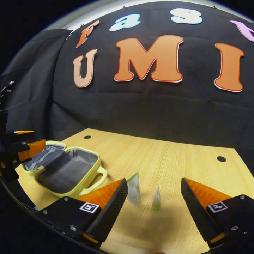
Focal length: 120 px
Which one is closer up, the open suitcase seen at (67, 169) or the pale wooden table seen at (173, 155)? the open suitcase
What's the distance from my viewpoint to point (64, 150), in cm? about 46.3 centimetres
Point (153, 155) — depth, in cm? about 50.7 centimetres
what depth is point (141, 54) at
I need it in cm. about 44.9 centimetres
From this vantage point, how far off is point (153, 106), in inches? about 21.6 inches
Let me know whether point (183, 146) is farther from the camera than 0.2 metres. yes
